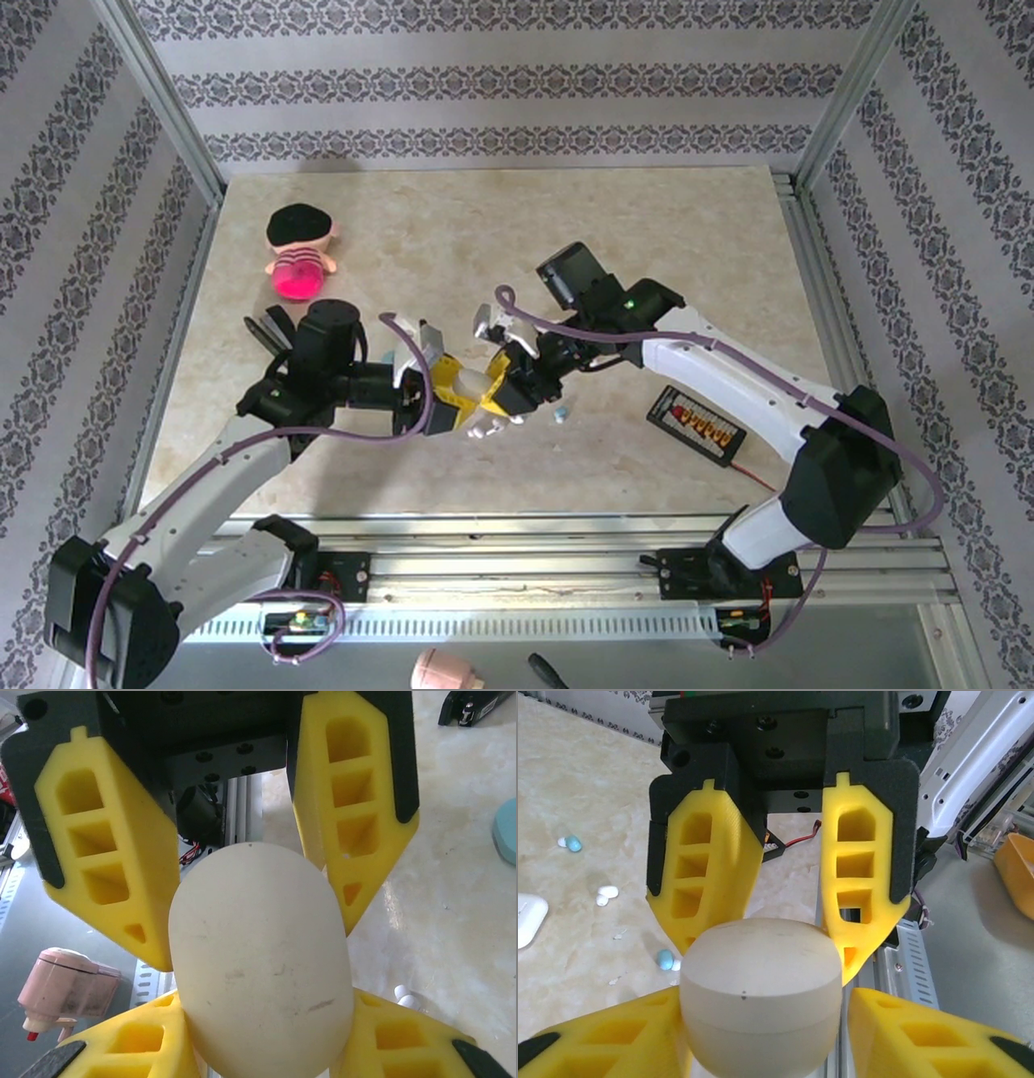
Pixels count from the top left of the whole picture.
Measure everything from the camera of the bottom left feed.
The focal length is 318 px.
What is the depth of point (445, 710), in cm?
33.5
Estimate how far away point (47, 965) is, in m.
0.328
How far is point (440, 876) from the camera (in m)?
0.292
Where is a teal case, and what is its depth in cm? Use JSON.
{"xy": [506, 832], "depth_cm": 26.1}
